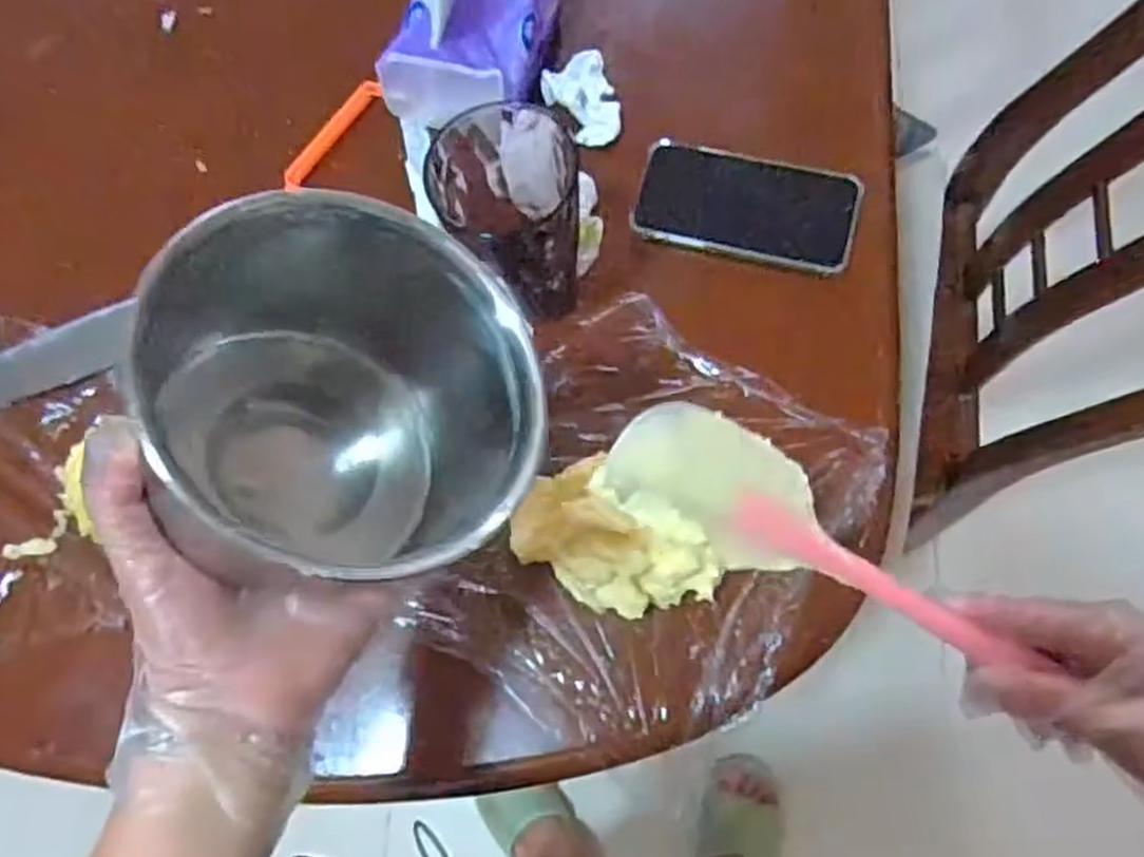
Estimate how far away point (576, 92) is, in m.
0.589
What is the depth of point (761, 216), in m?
0.575
